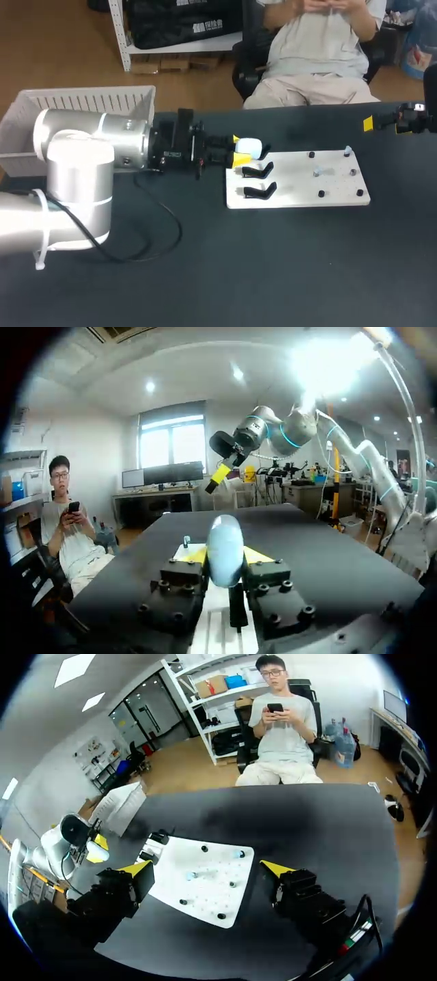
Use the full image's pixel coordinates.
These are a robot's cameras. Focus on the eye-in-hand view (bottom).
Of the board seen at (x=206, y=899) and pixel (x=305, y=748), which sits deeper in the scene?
pixel (x=305, y=748)

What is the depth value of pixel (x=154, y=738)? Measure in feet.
12.1

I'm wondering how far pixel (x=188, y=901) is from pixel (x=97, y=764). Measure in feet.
14.6

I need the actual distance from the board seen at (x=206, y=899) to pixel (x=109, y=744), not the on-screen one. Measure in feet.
16.3

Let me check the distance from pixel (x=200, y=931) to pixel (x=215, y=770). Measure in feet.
6.4

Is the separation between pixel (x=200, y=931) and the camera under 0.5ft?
no

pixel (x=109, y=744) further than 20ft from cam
no

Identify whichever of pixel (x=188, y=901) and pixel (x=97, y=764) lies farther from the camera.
pixel (x=97, y=764)

